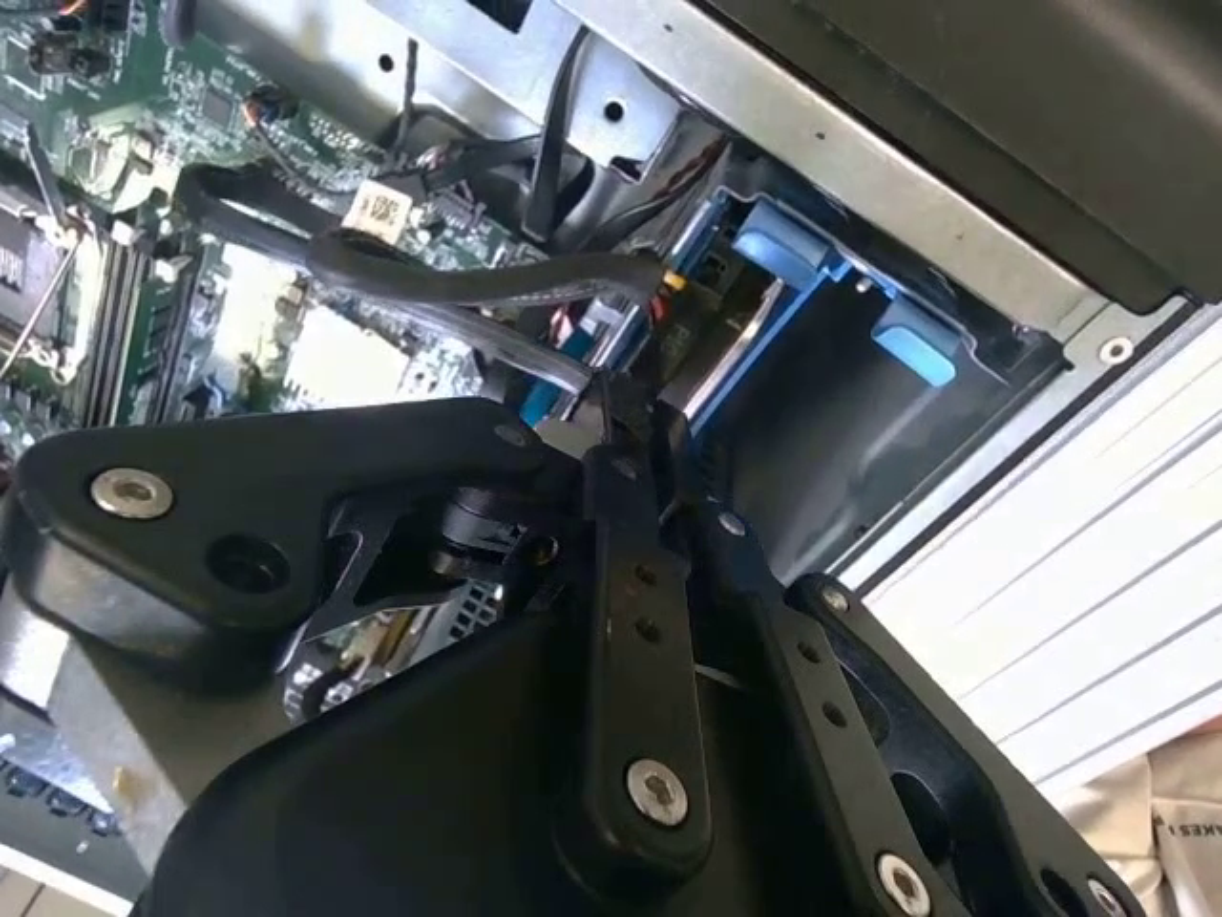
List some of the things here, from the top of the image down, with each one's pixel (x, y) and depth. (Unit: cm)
- black cable: [398, 148], 28.3 cm
- black cable: [466, 161], 26.1 cm
- black cable: [291, 170], 28.9 cm
- black cable: [539, 220], 20.9 cm
- blue drive bracket: [768, 237], 13.5 cm
- green motherboard: [157, 318], 31.6 cm
- blue drive bracket: [905, 331], 13.7 cm

